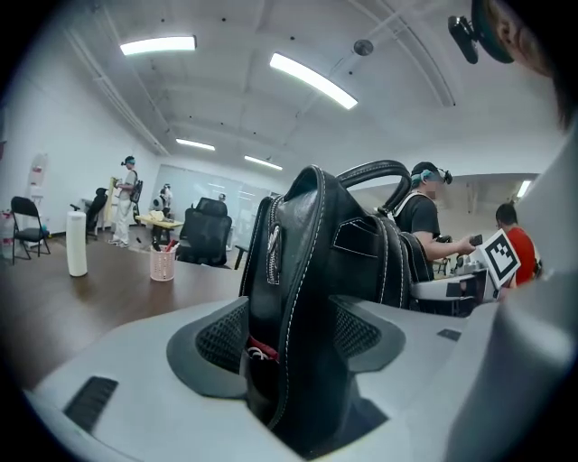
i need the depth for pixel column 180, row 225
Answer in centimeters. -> 192.2
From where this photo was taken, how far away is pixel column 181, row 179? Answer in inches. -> 159.3
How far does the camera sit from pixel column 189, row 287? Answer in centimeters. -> 38.9
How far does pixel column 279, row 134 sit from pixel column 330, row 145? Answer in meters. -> 1.620
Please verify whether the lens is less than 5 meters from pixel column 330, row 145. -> Yes.
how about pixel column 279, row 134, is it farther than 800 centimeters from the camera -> No.
